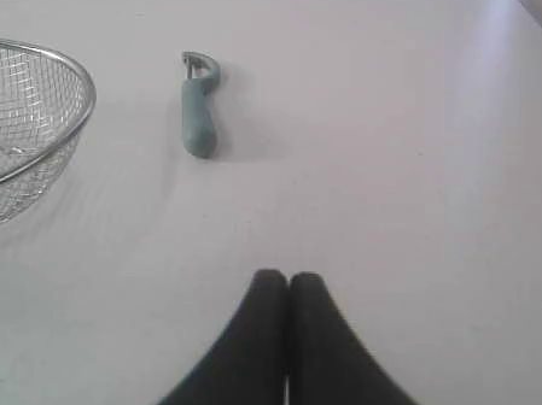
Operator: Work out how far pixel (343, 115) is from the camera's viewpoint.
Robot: about 456 millimeters
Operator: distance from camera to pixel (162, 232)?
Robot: about 363 millimeters
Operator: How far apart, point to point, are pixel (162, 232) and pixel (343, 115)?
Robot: about 175 millimeters
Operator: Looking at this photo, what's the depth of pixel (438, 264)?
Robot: about 331 millimeters
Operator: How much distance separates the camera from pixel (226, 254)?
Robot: about 345 millimeters
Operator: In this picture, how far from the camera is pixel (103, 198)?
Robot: about 391 millimeters
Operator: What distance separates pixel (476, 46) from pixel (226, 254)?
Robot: about 338 millimeters
